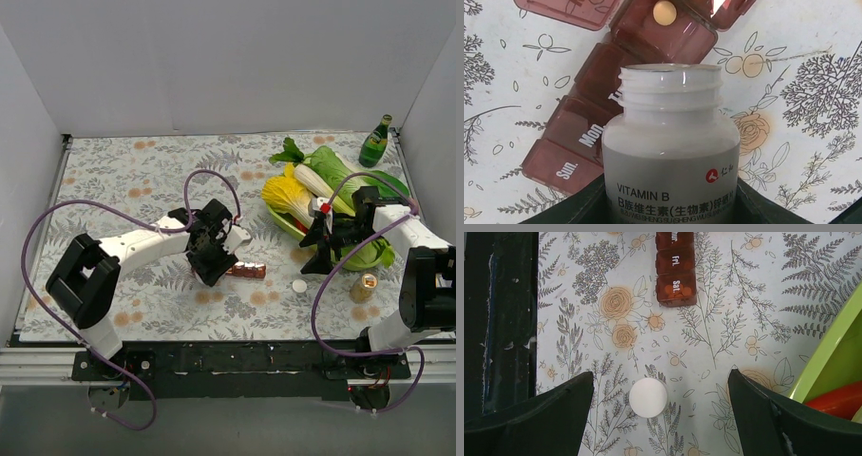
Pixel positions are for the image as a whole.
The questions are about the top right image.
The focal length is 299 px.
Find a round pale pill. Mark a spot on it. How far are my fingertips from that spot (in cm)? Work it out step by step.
Where the fingertips would meet: pixel (671, 177), depth: about 14.9 cm
Round pale pill: pixel (663, 11), depth: about 12.8 cm
Ahead = object depth - fingertip depth = 12.8 - 14.9 = -2.1 cm
Right of the fingertips: about -0.3 cm
Down from the fingertips: about -7.4 cm
Straight-line distance = sqrt(ahead^2 + right^2 + down^2) = sqrt((-2.1)^2 + (-0.3)^2 + (-7.4)^2) = 7.7 cm
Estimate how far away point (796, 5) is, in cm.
13.9
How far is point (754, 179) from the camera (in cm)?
19.9
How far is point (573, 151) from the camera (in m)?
0.147
